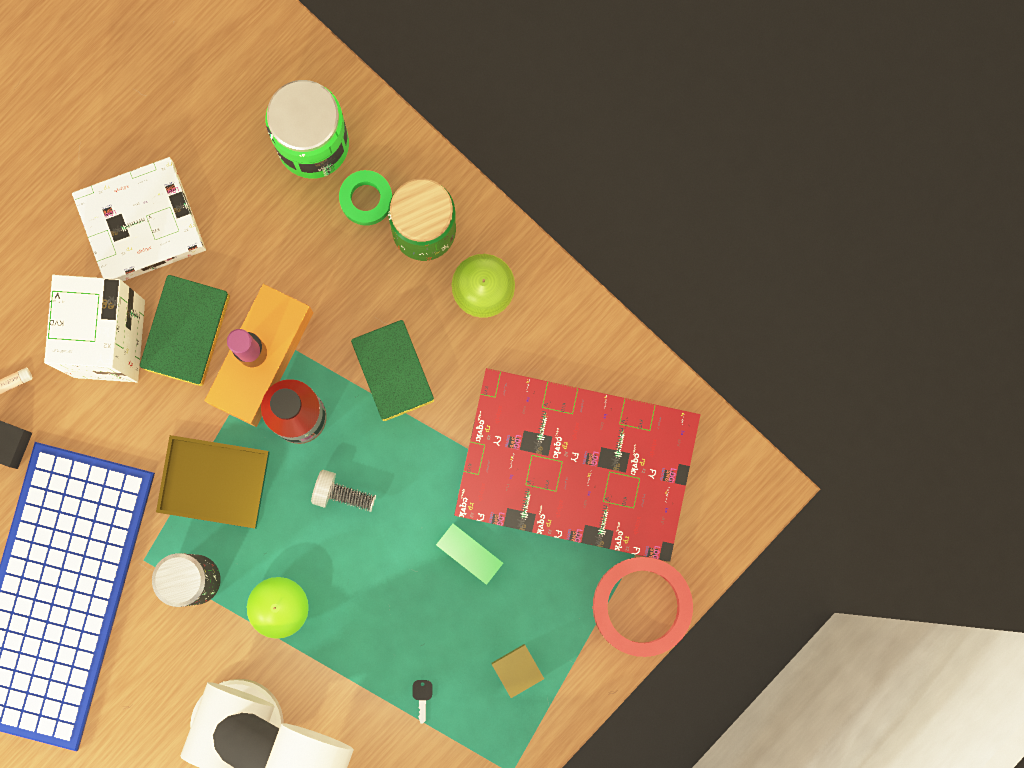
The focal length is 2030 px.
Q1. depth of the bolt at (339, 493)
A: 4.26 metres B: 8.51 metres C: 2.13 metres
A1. C

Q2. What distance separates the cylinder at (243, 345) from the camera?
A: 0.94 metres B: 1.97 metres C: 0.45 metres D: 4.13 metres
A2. B

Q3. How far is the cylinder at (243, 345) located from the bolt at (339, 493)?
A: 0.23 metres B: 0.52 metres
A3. A

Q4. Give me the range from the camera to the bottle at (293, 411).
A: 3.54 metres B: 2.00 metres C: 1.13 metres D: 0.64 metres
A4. B

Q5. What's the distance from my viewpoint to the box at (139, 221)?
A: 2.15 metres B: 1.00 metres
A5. A

